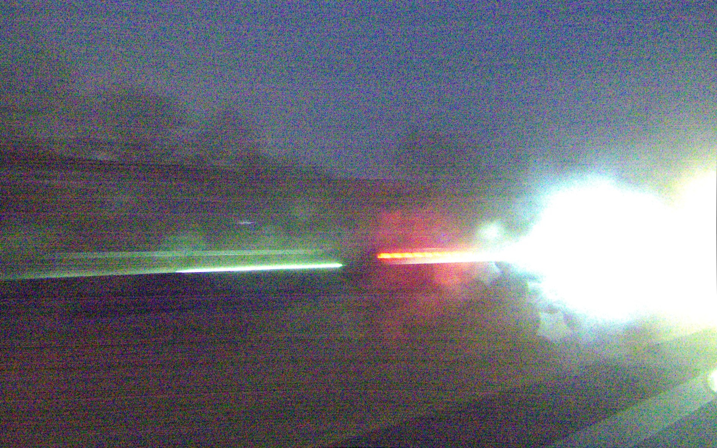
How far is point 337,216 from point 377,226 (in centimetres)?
440

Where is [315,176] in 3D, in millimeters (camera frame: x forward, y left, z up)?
(37345, 4637, 4938)

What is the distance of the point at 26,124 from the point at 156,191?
29.8 ft

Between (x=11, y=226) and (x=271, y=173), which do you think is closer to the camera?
(x=11, y=226)

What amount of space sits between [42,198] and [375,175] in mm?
29248

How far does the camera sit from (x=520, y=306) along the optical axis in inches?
155

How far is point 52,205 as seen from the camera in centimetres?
2552

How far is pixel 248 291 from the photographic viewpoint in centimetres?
443

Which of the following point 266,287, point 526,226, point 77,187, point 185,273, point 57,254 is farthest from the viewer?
point 526,226

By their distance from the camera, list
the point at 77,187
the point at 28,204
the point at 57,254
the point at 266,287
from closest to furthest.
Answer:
the point at 266,287 < the point at 57,254 < the point at 28,204 < the point at 77,187

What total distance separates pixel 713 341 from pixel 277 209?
31.4 meters

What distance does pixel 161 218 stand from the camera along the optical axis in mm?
27490

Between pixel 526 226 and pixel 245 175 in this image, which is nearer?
pixel 245 175

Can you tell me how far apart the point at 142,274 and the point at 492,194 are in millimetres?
52310

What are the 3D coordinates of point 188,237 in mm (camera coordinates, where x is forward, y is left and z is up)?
(26339, 12394, -747)

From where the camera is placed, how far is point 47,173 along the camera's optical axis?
2724cm

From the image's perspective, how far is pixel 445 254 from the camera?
6137mm

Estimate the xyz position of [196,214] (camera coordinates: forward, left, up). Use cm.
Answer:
(2935, 1311, 93)

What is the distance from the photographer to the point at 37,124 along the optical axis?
80.6 feet

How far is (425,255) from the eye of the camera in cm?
593

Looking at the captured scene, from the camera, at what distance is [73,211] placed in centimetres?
2524

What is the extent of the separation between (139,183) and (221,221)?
6289 mm

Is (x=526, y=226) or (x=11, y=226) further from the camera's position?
(x=526, y=226)
